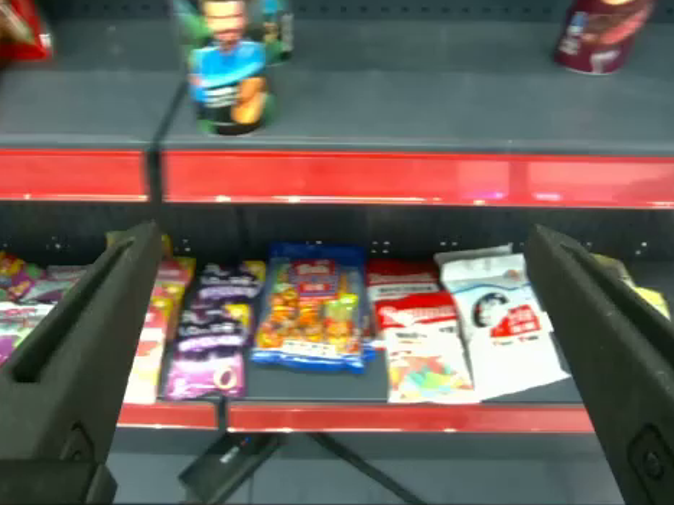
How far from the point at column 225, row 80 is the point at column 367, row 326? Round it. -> 0.46 m
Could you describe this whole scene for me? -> Two dark gripper fingers reach toward store-style shelves with shiny red front edges. A row of colorful snack or candy bags lies on the lower shelf, while a few printed containers stand on the upper one. A black cable runs down the front of the shelves.
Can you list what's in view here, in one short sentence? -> Colorful snack or candy bags, a few cans or canisters, dark shelves with red edges, a black cable and two dark gripper fingers.
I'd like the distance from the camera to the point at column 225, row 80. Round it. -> 0.33 m
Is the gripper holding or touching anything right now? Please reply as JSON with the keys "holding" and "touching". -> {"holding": null, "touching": null}
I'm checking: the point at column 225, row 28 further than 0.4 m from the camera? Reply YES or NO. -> NO
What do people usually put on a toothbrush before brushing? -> Toothpaste
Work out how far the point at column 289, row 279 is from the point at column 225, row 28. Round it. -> 0.47 m
